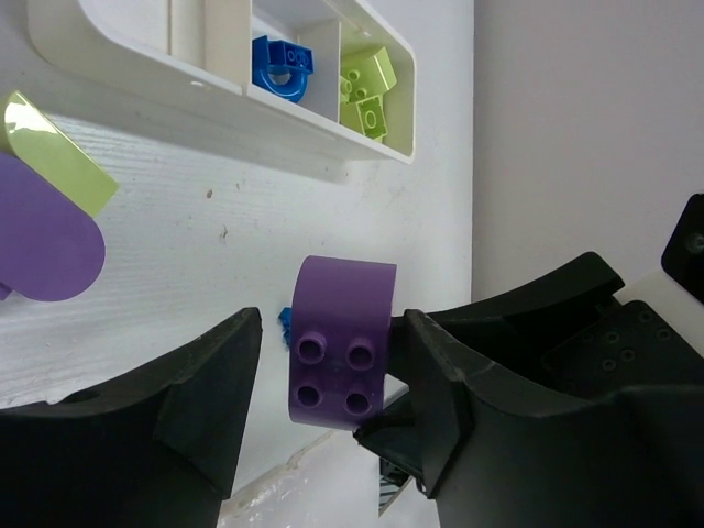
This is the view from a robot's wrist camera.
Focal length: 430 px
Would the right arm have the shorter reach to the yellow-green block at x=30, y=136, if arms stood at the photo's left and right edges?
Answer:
no
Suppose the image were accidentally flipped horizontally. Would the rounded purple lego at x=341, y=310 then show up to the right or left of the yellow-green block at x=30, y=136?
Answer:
left
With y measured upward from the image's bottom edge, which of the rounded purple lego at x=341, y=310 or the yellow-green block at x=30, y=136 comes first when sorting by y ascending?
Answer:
the rounded purple lego
